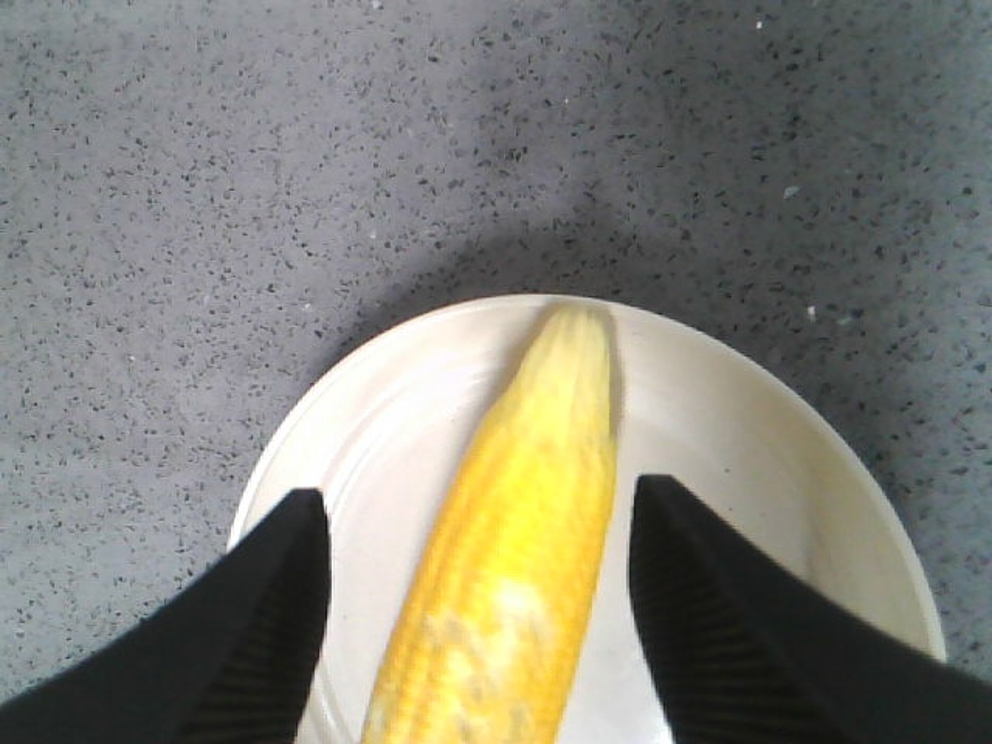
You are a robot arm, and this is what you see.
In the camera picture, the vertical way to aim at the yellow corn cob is down.
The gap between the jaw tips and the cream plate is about 0.107 m.
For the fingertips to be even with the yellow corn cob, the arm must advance 0.031 m.
